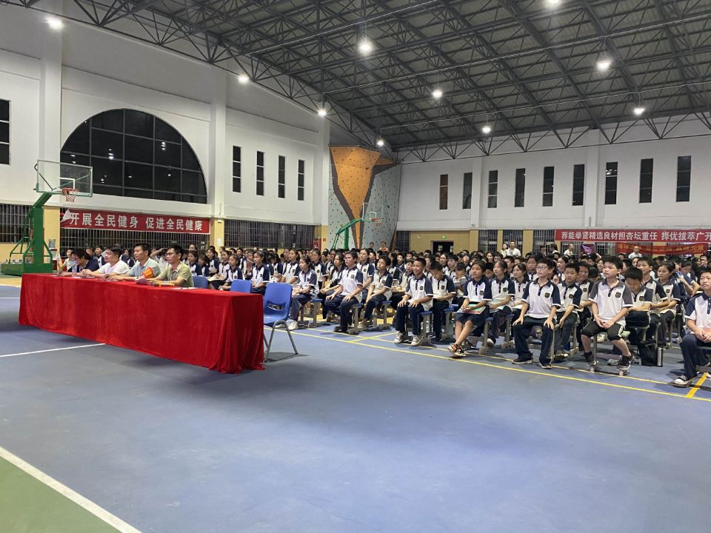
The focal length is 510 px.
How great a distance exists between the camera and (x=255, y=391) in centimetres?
483

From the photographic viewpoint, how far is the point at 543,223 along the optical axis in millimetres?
23234

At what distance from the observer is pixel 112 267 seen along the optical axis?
870cm

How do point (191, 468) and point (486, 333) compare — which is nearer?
point (191, 468)

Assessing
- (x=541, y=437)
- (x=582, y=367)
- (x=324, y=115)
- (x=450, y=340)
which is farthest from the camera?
(x=324, y=115)

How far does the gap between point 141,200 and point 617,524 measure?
18339 millimetres

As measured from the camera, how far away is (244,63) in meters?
20.7

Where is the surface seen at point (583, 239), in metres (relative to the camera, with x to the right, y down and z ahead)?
(9.85, -1.17, 22.11)

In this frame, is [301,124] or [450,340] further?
[301,124]

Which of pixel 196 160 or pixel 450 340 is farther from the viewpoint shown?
pixel 196 160

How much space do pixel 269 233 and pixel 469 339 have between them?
15.9 meters

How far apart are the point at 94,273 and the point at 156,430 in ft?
15.9

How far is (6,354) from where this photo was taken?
20.0ft

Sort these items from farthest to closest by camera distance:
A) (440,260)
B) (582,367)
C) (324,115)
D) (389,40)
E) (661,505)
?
(324,115) → (389,40) → (440,260) → (582,367) → (661,505)

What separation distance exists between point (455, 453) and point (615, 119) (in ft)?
71.4

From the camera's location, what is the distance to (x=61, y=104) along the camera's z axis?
627 inches

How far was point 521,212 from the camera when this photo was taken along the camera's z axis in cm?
2402

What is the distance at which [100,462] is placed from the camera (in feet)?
10.3

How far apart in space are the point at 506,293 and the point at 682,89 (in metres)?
16.5

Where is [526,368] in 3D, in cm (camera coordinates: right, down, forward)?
(205, 122, 615)

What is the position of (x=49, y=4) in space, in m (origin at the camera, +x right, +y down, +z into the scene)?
(-9.09, -7.79, 15.26)

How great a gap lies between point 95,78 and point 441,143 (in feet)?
52.8

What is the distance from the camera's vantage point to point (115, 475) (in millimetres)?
2955
